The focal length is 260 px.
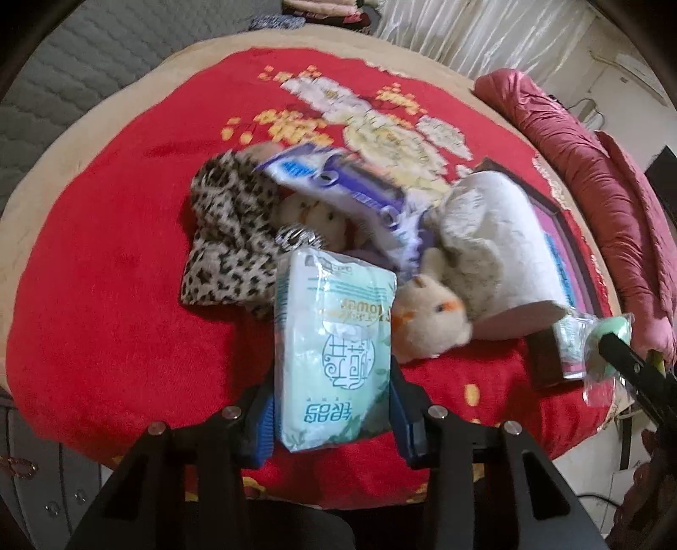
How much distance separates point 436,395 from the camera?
15.4 centimetres

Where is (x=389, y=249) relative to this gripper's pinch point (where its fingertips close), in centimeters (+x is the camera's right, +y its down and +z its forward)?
(3.2, -6.1, 1.6)

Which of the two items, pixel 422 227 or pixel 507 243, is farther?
pixel 422 227

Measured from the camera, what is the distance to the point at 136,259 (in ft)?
0.44

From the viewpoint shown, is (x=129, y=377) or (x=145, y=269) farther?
(x=145, y=269)

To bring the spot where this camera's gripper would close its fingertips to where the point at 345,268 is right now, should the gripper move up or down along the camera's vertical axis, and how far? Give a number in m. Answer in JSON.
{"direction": "up", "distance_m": 0.045}

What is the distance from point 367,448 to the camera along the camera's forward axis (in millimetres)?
132

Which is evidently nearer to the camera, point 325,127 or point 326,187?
point 326,187

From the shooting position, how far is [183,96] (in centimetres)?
22.6

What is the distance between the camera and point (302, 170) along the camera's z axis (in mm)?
138

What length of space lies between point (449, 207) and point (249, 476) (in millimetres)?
211

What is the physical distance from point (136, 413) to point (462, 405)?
20.7 cm

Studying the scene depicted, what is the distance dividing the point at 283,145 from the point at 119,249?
0.18 m

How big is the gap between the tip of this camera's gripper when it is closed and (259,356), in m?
0.04

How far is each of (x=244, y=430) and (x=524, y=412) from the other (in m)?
0.22

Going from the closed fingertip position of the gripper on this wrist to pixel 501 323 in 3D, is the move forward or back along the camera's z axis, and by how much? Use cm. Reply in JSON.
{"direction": "forward", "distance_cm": 2.5}

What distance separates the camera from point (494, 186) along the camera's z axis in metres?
0.17

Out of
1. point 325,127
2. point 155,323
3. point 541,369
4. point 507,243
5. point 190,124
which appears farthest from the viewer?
point 325,127

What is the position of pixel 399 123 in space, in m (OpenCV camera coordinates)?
(0.099, -0.267, 0.330)

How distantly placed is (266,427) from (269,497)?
8.4cm

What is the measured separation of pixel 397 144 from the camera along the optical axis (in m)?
0.28

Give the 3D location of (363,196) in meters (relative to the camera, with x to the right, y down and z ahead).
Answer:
(0.015, -0.054, 0.134)

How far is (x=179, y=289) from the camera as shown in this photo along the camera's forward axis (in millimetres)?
137

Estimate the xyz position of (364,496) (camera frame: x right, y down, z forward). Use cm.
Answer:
(1.9, 12.8, 12.9)

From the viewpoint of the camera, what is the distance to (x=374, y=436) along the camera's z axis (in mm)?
93

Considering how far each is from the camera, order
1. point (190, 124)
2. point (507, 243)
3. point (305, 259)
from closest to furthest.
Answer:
point (305, 259) → point (507, 243) → point (190, 124)

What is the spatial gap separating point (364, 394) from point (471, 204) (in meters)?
0.14
